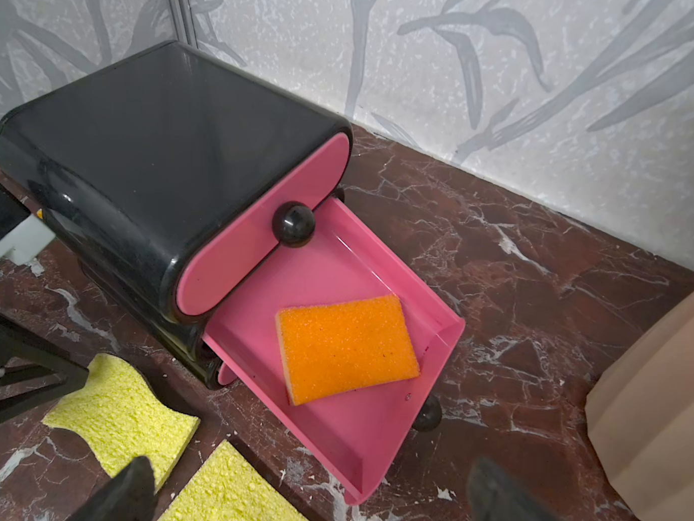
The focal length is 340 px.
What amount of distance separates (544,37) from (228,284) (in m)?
0.464

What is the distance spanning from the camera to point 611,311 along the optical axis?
423 millimetres

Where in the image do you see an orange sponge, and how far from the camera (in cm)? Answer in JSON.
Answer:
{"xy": [346, 347], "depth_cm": 28.4}

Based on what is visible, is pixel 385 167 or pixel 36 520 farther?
pixel 385 167

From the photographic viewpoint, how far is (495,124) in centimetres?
52.6

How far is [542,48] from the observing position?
452mm

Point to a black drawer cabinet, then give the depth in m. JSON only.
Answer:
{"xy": [160, 146], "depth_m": 0.216}

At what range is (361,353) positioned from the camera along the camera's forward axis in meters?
0.286

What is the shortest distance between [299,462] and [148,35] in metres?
0.757

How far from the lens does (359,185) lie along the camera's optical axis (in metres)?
0.500

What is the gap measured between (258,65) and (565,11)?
493 millimetres

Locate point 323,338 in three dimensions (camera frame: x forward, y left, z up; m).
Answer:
(0.279, 0.021, -0.061)

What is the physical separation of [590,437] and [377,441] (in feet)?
0.657

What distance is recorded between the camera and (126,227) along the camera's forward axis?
17.6 centimetres

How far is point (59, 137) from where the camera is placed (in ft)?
0.689

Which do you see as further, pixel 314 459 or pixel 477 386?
pixel 477 386

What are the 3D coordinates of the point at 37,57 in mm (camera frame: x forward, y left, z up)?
(500, 494, 302)

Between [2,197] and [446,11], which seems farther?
[446,11]

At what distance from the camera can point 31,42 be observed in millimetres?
487
